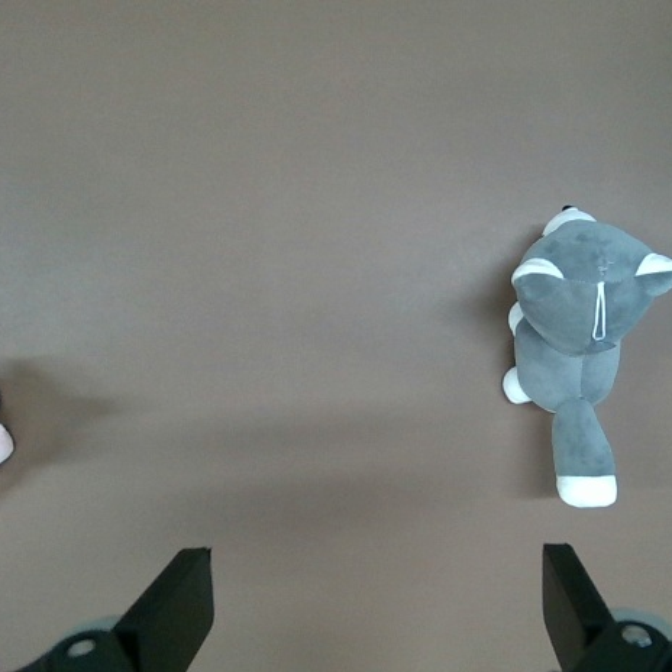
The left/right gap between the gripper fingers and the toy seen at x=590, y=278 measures 0.154m right.
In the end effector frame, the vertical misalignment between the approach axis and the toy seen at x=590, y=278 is 0.083m up.
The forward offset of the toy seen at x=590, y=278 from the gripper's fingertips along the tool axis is 0.296m.
